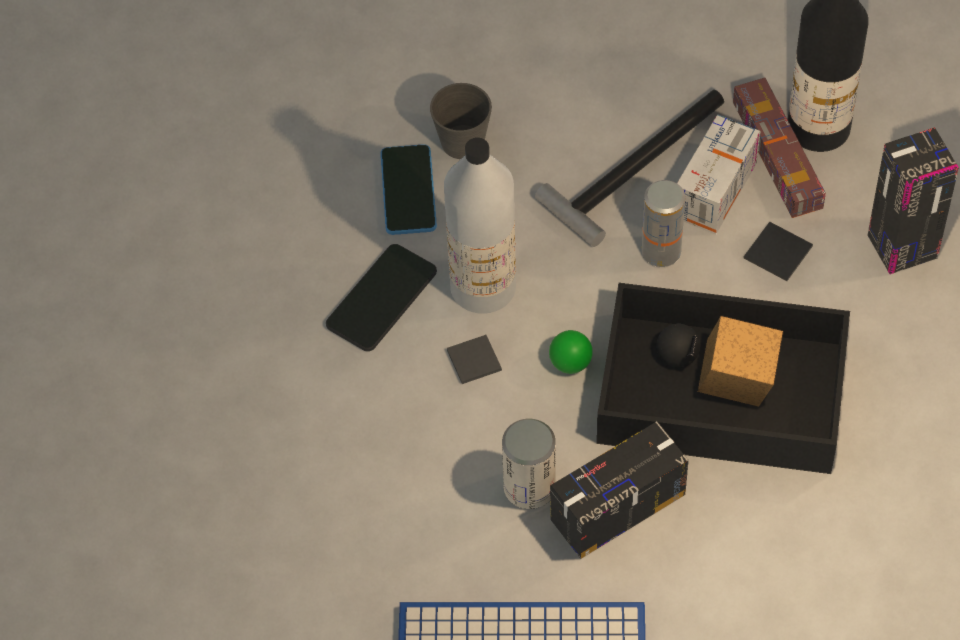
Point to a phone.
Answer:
[408, 189]

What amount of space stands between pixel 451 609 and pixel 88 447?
0.53 metres

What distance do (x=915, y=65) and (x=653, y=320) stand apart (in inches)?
22.47

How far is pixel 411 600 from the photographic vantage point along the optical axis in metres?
3.07

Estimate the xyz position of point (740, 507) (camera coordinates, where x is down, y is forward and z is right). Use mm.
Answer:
(236, 3132, 328)

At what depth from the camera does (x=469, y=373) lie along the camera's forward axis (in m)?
3.24

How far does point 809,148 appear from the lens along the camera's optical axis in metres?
3.42

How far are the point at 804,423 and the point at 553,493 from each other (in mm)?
361

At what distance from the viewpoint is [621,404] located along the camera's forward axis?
126.51 inches

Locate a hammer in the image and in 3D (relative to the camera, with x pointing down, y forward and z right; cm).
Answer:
(623, 172), at (-20.1, 338.4, 19.5)

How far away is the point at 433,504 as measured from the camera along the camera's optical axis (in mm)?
3145

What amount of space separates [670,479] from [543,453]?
16.6 centimetres

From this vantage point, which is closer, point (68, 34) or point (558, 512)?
point (558, 512)

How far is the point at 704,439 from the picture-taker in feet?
10.28

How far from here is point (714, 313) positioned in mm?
3240

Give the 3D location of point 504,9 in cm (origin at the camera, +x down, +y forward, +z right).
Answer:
(-44.6, 357.4, 3.5)

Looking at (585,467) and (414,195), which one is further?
(414,195)

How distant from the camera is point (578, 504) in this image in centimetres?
303.7
